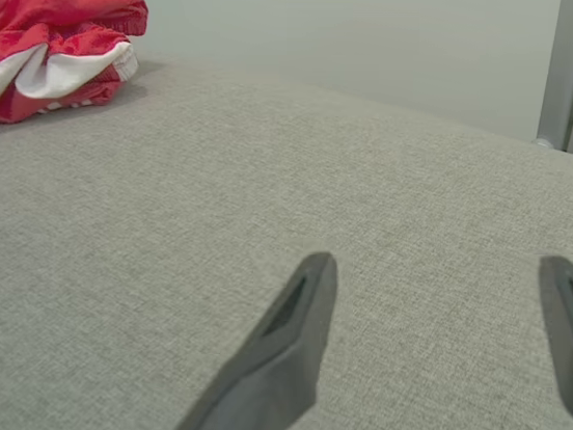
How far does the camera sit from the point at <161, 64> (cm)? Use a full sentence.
Seen from the camera, the point at <161, 64> lies at a depth of 52.5 cm.
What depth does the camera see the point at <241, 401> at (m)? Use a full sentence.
Along the camera's viewing axis, the point at <241, 401> is 0.076 m out.
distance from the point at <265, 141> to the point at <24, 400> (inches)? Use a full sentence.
The 3D distance between the point at <265, 141> and the point at <24, 400> comes to 8.2 in.
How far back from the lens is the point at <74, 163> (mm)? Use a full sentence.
In this image, the depth of the point at <74, 163> is roughly 364 mm.
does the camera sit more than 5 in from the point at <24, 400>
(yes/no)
yes
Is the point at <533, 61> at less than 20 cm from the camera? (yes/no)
no
